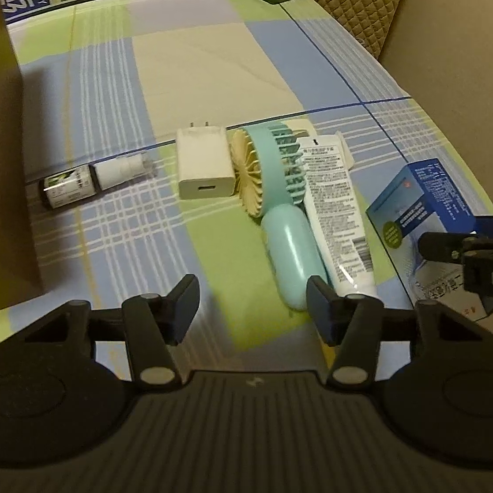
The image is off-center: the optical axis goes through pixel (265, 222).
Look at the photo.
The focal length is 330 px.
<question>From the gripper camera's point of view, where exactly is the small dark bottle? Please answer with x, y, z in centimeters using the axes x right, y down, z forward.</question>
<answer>(-11.7, -1.5, 22.2)</answer>
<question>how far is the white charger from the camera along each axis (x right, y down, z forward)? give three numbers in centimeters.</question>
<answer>(-3.6, -2.4, 23.4)</answer>
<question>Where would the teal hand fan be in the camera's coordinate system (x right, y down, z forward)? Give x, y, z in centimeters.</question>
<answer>(1.4, 0.2, 21.3)</answer>
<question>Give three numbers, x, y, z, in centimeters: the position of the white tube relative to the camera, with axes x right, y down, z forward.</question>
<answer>(5.8, 0.5, 22.9)</answer>
